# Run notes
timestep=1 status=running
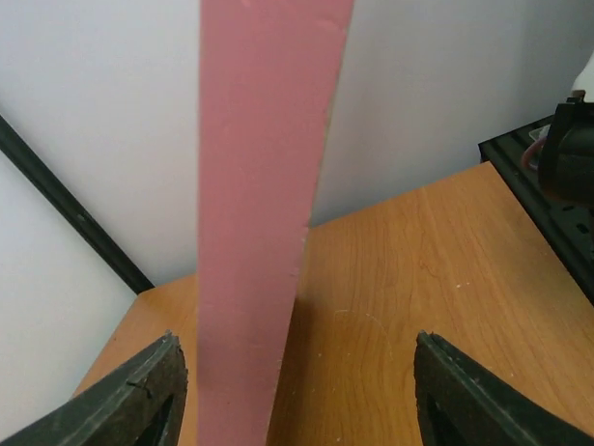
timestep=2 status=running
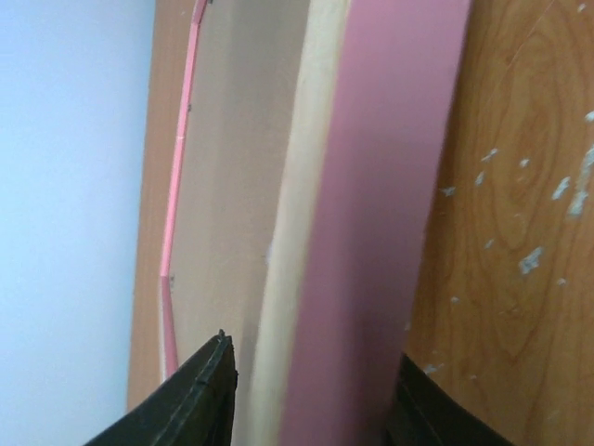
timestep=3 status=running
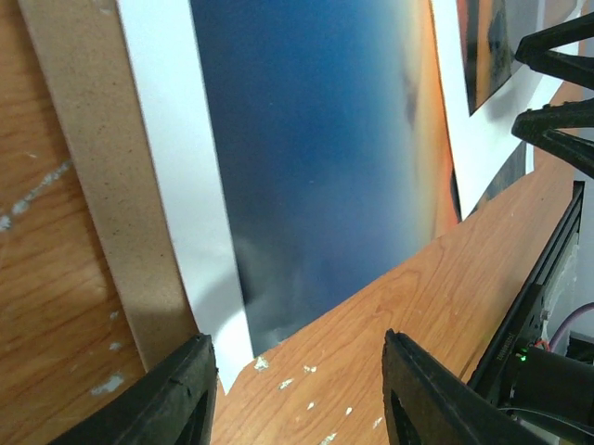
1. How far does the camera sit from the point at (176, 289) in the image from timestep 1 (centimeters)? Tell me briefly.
Depth: 72.3 cm.
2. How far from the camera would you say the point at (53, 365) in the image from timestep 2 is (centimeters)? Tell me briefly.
I'd estimate 57.1 cm.
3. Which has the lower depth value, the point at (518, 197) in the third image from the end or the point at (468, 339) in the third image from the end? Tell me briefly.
The point at (468, 339) in the third image from the end is in front.
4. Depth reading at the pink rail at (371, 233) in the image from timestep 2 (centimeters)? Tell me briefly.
The depth is 6.7 cm.
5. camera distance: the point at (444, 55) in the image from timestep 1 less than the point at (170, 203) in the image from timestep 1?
yes
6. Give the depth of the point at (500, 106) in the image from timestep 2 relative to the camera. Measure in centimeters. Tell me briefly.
The camera is 17.8 cm from the point at (500, 106) in the image from timestep 2.
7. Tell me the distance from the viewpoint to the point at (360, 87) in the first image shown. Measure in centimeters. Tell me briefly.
About 55.8 cm.
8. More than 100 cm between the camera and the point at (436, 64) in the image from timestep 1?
no
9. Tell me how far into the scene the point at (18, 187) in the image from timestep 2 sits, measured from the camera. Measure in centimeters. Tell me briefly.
I'd estimate 53.2 cm.
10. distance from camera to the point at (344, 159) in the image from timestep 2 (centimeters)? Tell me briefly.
6.5 cm.
